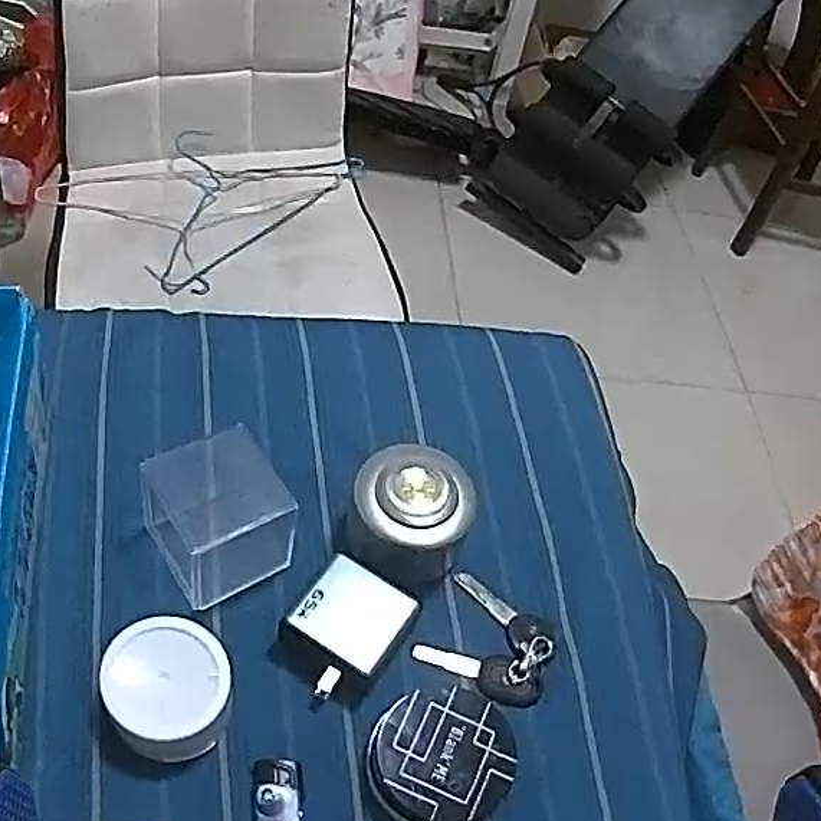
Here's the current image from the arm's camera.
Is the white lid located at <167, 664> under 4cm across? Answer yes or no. No.
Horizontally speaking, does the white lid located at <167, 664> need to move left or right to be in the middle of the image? Right.
